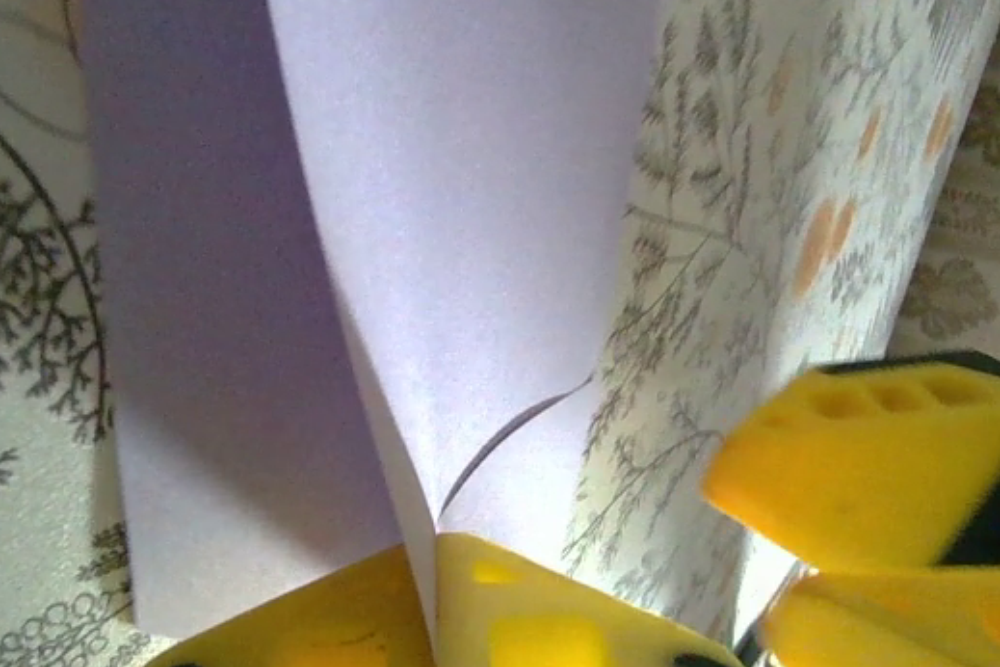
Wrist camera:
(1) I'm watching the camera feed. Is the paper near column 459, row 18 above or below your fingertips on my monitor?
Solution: Above
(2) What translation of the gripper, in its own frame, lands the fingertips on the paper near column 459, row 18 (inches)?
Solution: Right: 0.1 inches / up: 2.5 inches / forward: 1.1 inches
